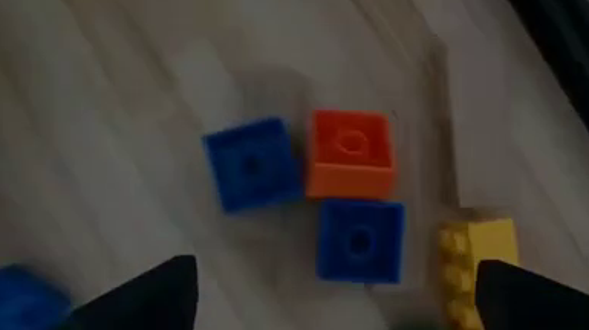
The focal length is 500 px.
I need the width of the small blue brick @ (254, 164). Answer in centimetres. No need to be exact. Format: JSON
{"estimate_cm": 3}
